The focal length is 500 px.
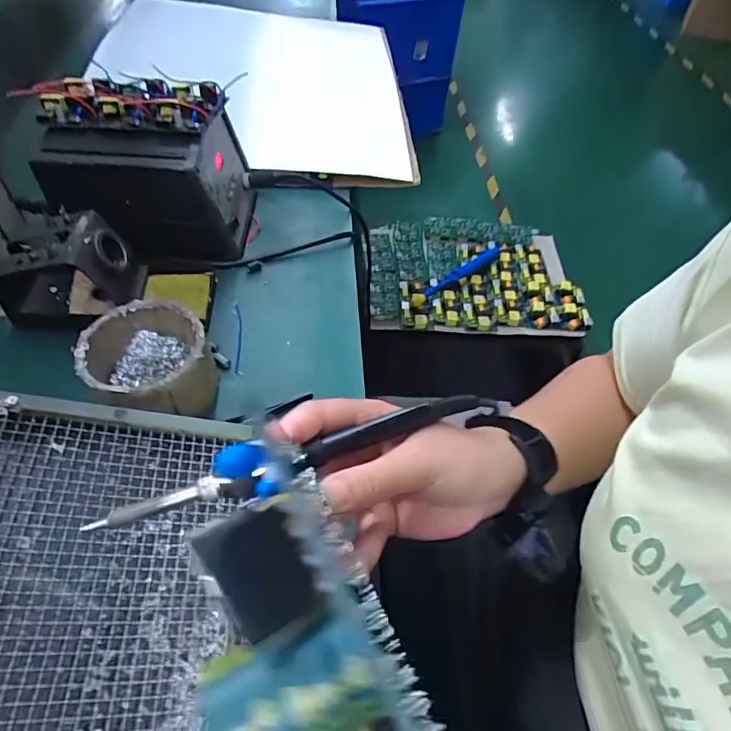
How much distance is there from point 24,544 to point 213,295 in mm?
267

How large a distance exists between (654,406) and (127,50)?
3.728 feet

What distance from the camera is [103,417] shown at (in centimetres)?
30.6

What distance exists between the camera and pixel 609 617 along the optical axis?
0.247m

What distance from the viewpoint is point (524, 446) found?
30.6 cm

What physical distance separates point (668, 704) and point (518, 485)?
0.398 ft

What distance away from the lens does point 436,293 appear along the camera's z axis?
1.160 m

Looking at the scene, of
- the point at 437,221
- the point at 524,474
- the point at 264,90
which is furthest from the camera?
the point at 437,221

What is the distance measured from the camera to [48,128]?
0.430m

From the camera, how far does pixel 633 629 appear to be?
0.230 metres

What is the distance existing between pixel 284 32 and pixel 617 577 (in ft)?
3.349

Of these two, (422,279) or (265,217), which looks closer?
(265,217)

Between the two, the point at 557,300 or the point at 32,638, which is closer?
the point at 32,638

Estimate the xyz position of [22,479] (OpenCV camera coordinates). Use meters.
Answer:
(-0.187, 0.062, 0.272)

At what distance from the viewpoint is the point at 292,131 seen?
1.399 m

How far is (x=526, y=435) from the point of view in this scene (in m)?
0.313

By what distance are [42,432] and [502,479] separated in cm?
26.8

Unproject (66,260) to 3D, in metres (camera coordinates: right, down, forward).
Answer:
(-0.225, -0.079, 0.377)

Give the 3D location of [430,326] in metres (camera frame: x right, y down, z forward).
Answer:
(0.145, -0.087, 1.121)

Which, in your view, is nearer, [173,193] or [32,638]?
[32,638]

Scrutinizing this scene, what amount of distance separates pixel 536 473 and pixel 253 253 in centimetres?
35.0

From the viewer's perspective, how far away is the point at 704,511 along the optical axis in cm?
21.2

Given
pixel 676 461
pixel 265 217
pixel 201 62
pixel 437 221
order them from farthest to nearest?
pixel 437 221
pixel 201 62
pixel 265 217
pixel 676 461
